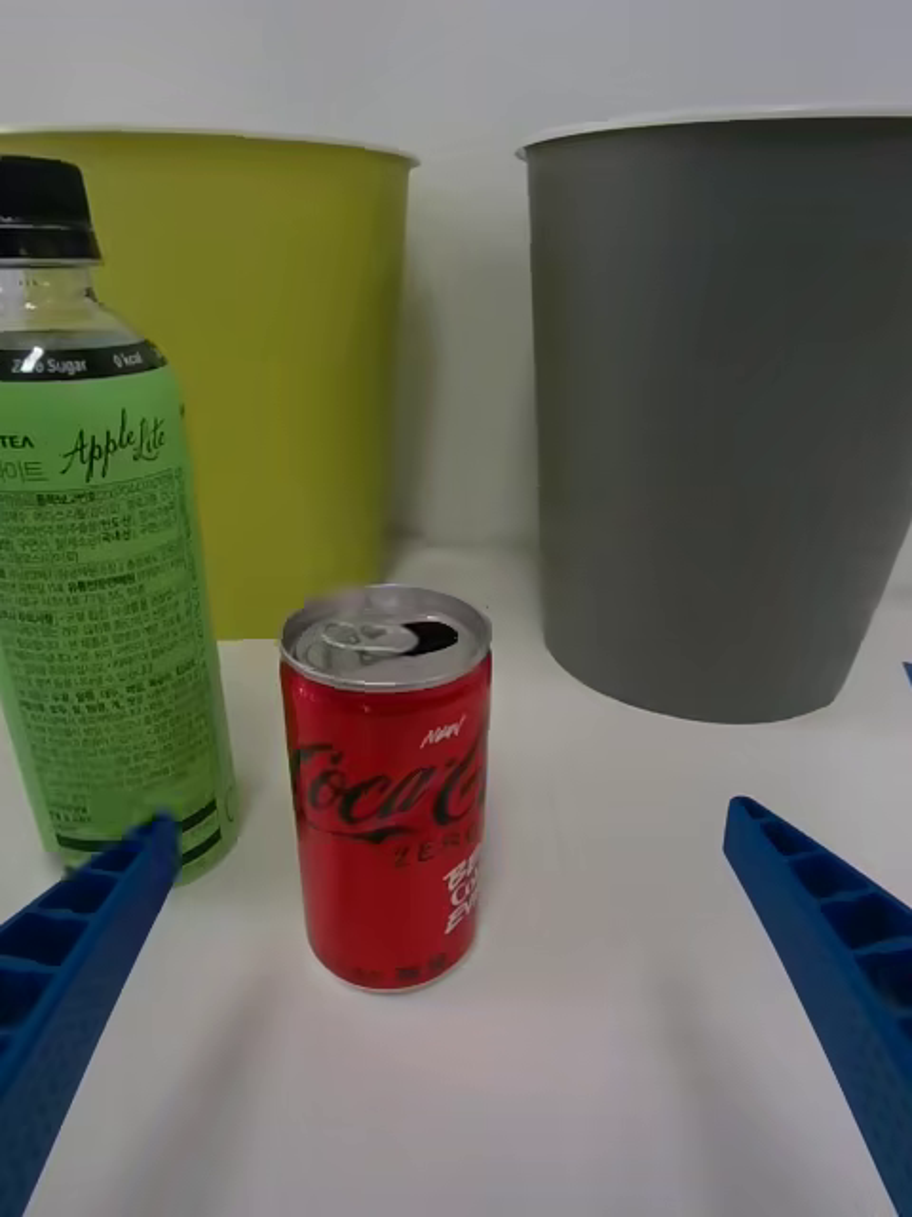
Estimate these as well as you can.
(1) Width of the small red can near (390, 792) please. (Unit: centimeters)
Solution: Just about 4.9 centimeters.
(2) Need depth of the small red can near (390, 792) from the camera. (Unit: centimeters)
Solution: Estimated at 17.5 centimeters.
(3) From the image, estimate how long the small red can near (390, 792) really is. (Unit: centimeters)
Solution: I'd guess 11.3 centimeters.
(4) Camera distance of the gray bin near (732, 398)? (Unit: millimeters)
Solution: Depth: 270 millimeters.
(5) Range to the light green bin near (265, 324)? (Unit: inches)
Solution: 12.9 inches or so.
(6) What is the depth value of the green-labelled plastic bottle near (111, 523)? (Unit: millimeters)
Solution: That's 187 millimeters.
